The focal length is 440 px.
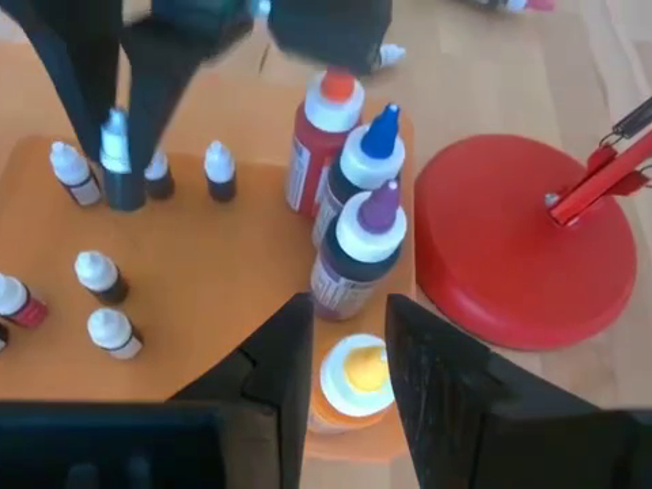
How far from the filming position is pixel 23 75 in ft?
0.982

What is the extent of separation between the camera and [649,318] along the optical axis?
11.61 inches

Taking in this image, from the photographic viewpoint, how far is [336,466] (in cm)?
22.6

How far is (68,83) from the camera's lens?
160 mm

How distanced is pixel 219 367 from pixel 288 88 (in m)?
0.295

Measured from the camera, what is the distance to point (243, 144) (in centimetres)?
30.2

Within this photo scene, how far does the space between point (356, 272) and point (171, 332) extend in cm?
11.6

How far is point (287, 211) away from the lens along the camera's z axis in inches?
11.22

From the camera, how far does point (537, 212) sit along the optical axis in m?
0.284

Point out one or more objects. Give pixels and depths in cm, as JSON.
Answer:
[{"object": "orange-capped bottle", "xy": [356, 372], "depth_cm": 14.7}]

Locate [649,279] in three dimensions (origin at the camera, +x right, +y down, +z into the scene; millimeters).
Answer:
(220, 24, 309)

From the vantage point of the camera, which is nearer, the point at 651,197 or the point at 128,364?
the point at 128,364

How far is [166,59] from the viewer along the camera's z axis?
14.4cm

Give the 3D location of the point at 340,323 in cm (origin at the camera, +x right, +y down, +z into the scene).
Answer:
(0.8, 4.6, 25.9)

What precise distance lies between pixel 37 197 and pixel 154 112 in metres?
0.151

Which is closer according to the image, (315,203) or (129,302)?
(129,302)

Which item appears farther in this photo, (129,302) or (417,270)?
(417,270)

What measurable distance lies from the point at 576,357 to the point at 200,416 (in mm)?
295
